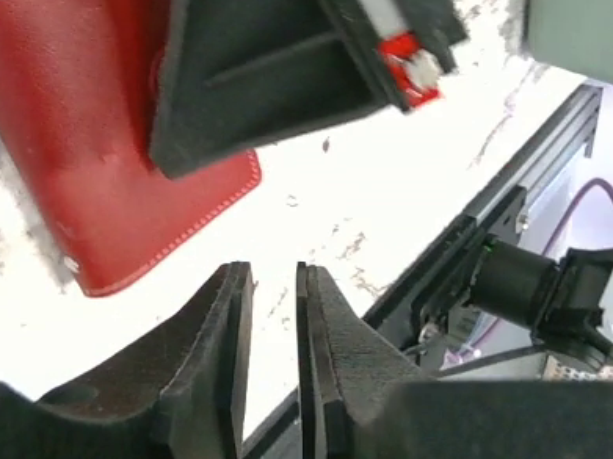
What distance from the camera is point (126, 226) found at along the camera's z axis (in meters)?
0.200

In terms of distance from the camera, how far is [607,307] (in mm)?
433

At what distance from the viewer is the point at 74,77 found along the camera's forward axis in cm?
16.3

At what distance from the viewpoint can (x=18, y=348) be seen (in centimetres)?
20.5

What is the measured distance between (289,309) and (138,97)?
0.584 ft

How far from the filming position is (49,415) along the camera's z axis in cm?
4.1

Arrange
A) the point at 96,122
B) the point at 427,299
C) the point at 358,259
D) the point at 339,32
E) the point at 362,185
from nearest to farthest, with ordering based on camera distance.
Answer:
the point at 339,32, the point at 96,122, the point at 362,185, the point at 358,259, the point at 427,299

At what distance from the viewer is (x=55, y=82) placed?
0.160 m

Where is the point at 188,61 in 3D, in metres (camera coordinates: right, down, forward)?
(-0.032, -0.046, 0.166)

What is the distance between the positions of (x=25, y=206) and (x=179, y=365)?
12.8 cm

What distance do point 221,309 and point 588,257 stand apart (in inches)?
17.20

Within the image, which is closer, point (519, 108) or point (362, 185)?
point (362, 185)

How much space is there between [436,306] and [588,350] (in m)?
0.112

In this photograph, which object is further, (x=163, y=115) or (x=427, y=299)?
(x=427, y=299)

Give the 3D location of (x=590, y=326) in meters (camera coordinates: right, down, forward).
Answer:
(0.201, 0.069, 0.439)

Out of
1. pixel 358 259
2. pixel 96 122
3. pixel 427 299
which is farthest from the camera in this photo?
pixel 427 299

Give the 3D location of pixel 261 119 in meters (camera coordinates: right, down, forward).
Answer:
(-0.013, -0.032, 0.177)

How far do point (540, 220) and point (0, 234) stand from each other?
60.2 cm

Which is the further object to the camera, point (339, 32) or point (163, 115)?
point (163, 115)

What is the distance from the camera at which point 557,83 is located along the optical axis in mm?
589

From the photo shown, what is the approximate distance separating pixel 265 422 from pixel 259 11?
260mm

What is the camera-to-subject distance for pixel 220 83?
170mm

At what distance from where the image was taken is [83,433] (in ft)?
0.141
